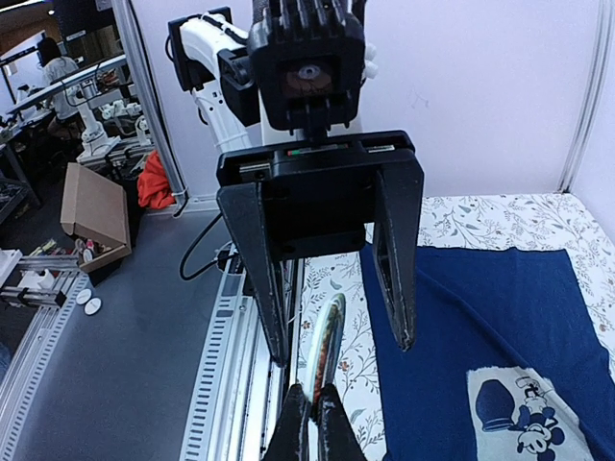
Give me the range from the camera to the point at (321, 353).
a. 2.4 inches b. 3.6 inches
b
What's the z-distance of the point at (533, 55) from the camera?
a. 20.3 inches b. 36.9 inches c. 11.2 inches
a
Please report the distance between the lens and the point at (167, 421).
a. 15.0 inches b. 7.3 inches c. 64.0 inches d. 31.0 inches
a
